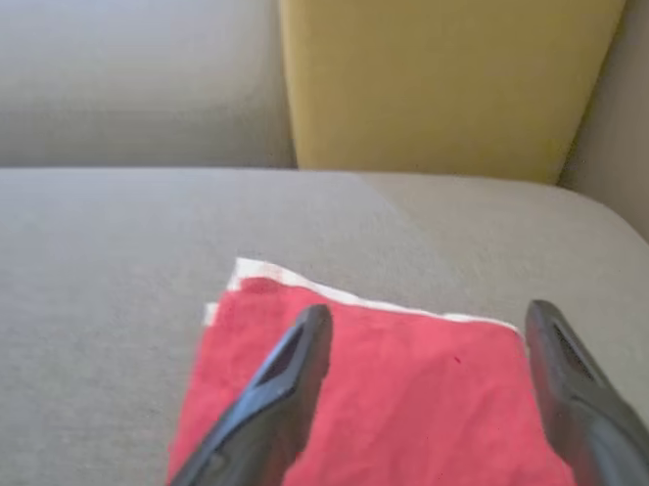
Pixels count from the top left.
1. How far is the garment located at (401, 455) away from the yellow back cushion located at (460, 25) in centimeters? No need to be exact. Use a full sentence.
The distance from the garment located at (401, 455) to the yellow back cushion located at (460, 25) is 37cm.
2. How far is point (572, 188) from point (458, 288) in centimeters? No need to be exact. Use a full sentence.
In the real scene, point (572, 188) and point (458, 288) are separated by 32cm, point to point.
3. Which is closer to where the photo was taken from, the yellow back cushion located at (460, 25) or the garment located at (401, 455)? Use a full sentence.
Comparing the yellow back cushion located at (460, 25) and the garment located at (401, 455), the smaller distance from the camera belongs to the garment.
